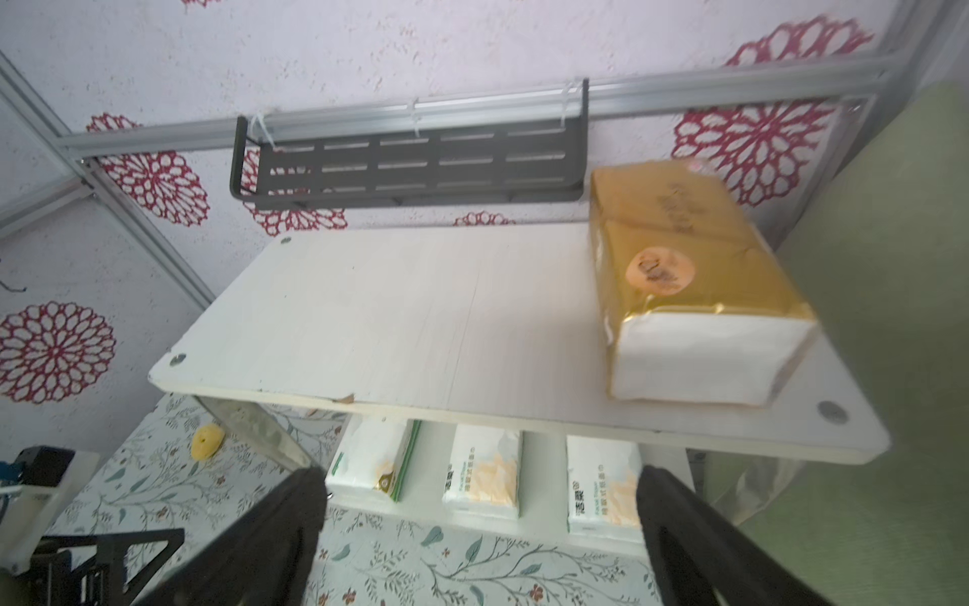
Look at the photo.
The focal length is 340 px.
Within the frame, could more equal-width items be lined up side by side to the left of the gold tissue box at pixel (708,318) than to its right? yes
Swinging the camera to the left, is the gold tissue box at pixel (708,318) lost from view earlier or later than the middle of the current shot? earlier
